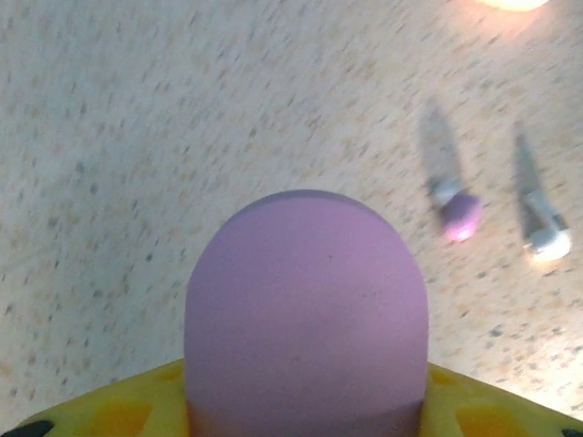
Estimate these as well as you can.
[INFO] the point at x=93, y=321 camera distance: 174 mm
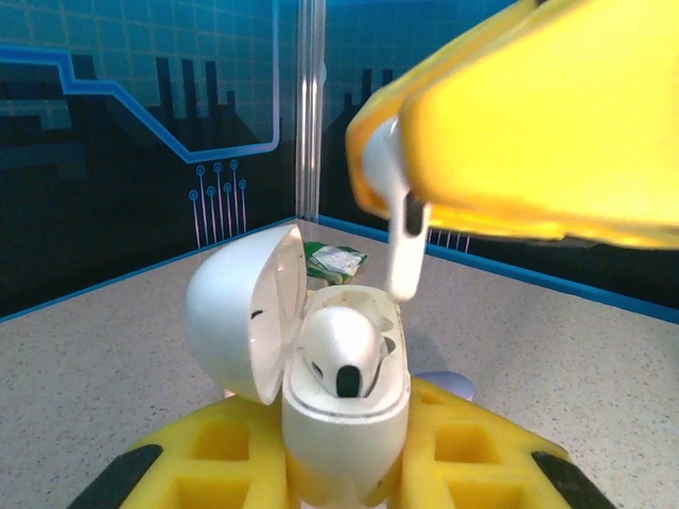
[INFO] the point at x=227, y=426 camera distance: 68 mm
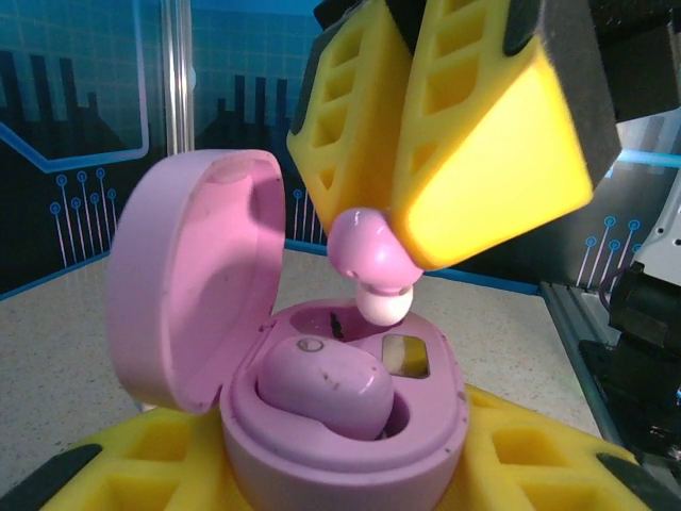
[INFO] the point at x=21, y=311 camera distance: 503 mm
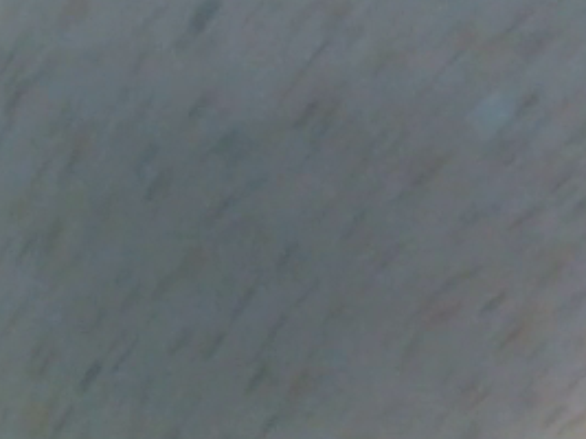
[INFO] the point at x=3, y=279 camera distance: 168 mm
